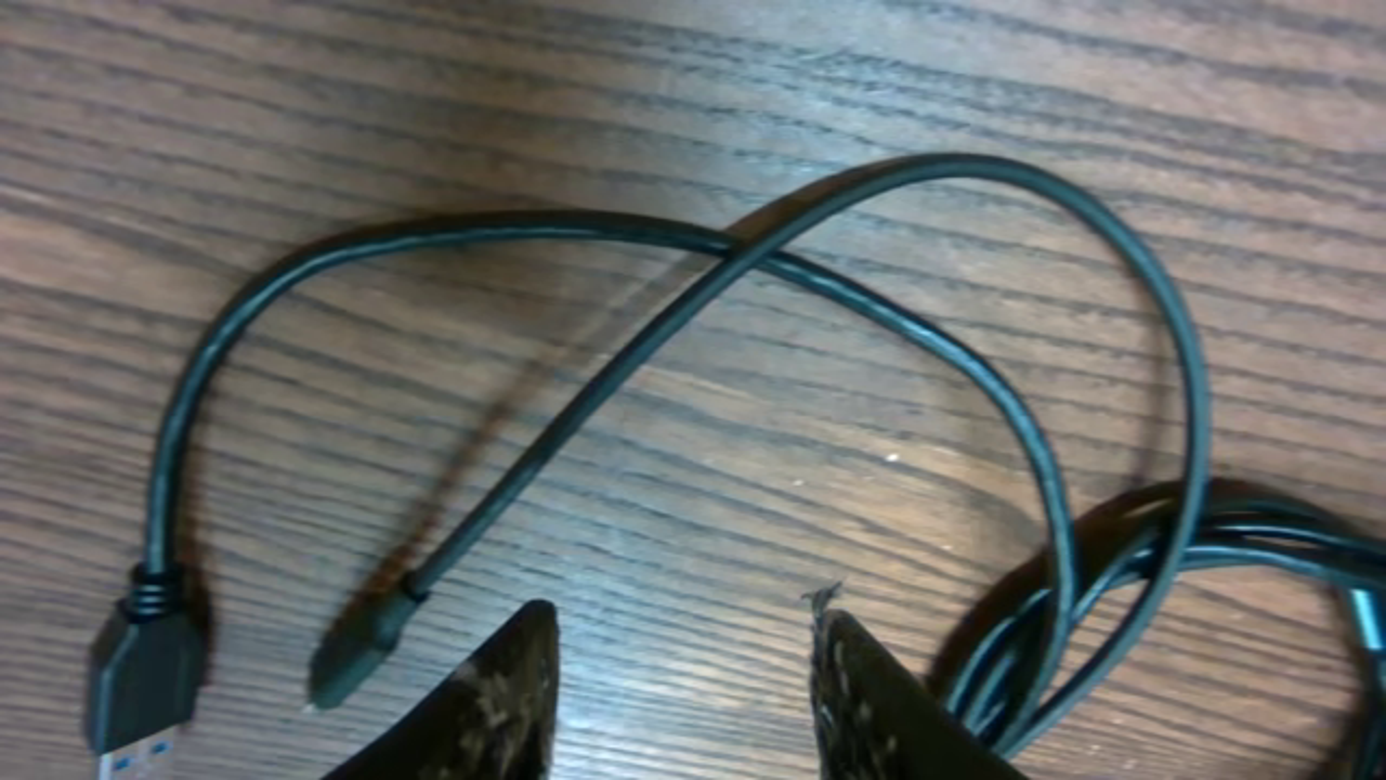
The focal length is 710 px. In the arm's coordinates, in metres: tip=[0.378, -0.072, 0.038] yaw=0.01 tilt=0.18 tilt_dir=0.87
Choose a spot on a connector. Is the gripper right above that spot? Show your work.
Connector: pixel (358, 646)
Spot straight below the gripper: (664, 493)
Error right in the image ≈ -0.057 m
Error up in the image ≈ -0.022 m
Image right, in the arm's axes = (cos(yaw), sin(yaw)) = (cos(0.01), sin(0.01)) = (1.000, 0.010)
Image up, in the arm's axes = (-sin(yaw), cos(yaw)) = (-0.010, 1.000)
Move = error right × image right + error up × image up = -0.057 × (1.000, 0.010) + (-0.022) × (-0.010, 1.000) = (-0.057, -0.023) m
New position = tip + move = (0.378, -0.072) + (-0.057, -0.023) = (0.321, -0.095) m
Length of the move = √((-0.057)² + (-0.023)²) = 0.061 m
Lined up (within 0.02 m)? 0.061 ≥ 0.02, so no
